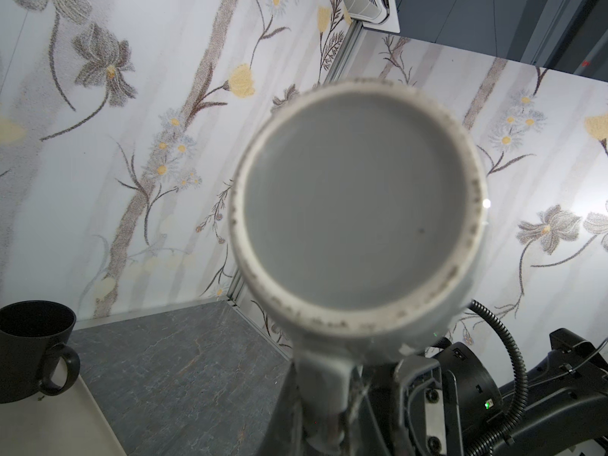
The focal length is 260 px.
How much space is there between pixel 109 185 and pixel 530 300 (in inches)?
36.54

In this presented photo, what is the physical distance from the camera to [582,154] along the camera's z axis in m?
0.53

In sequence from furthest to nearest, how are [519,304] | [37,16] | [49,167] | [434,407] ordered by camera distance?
[519,304] > [49,167] > [37,16] > [434,407]

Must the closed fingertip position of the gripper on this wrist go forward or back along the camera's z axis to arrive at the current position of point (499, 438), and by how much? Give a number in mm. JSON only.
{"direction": "forward", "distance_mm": 116}

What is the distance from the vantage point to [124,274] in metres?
0.61

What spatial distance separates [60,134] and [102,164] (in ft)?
0.23

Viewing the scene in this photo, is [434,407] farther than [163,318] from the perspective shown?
No

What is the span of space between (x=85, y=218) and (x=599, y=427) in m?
0.77

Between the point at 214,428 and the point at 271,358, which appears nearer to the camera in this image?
the point at 214,428

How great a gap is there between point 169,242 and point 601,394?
767mm

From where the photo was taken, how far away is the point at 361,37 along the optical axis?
2.656ft

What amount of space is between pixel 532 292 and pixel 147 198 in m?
0.89

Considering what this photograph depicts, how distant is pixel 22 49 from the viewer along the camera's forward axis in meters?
0.36

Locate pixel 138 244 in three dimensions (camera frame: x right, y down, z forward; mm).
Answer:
(-368, 34, 604)

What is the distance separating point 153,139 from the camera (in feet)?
1.75

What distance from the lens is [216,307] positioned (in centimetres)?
79.4

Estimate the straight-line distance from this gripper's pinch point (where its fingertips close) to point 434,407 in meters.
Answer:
0.11

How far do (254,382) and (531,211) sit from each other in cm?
75.5

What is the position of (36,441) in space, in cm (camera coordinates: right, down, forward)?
(-33.4, 25.0, 35.3)

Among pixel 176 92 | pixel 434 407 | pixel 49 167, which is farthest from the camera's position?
pixel 176 92

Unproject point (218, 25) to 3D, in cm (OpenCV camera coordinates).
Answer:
(-17.1, -38.6, 53.0)

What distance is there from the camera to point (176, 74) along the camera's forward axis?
513 mm

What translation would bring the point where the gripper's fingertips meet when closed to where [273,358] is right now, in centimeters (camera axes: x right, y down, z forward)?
(-8.6, 28.0, 60.9)

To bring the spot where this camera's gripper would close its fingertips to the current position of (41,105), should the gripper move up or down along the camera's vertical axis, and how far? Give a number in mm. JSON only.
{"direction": "up", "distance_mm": 217}

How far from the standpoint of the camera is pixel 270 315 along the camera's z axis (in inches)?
2.57

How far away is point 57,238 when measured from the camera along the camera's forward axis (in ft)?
1.59

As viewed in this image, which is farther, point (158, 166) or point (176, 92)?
point (158, 166)
